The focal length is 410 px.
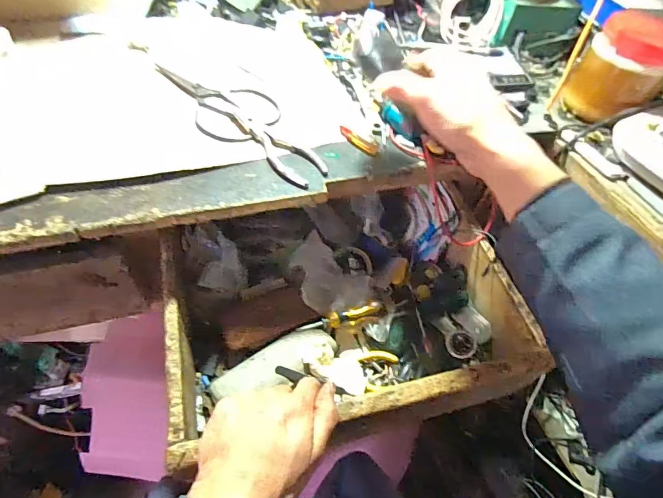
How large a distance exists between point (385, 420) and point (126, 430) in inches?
19.95

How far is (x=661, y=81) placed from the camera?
473 mm

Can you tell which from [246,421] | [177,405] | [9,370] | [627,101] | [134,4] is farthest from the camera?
[9,370]

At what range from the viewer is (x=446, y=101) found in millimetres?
325

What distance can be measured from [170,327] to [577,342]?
0.365 metres

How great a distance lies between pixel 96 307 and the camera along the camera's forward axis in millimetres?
517

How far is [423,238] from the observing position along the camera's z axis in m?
0.588

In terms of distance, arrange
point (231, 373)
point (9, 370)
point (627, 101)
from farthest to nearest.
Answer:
1. point (9, 370)
2. point (627, 101)
3. point (231, 373)

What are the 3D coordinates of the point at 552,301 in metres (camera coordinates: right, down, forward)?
(0.164, 0.039, 0.307)

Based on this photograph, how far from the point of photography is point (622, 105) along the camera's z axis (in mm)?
505

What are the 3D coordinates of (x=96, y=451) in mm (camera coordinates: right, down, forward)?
(-419, 358, 727)

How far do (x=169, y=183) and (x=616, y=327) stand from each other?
1.341ft

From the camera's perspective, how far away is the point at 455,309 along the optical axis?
550 millimetres

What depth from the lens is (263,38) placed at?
22.97 inches

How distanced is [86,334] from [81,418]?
0.653 ft

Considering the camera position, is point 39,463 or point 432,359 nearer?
point 432,359

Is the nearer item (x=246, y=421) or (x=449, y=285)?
(x=246, y=421)

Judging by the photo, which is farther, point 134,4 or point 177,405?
point 134,4

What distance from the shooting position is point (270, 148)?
0.458 m

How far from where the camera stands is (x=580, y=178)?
48.9cm

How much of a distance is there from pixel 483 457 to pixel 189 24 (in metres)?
0.941

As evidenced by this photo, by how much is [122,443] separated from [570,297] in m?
0.803

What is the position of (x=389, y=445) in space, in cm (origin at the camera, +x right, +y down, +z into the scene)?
(12.2, 41.3, 87.5)
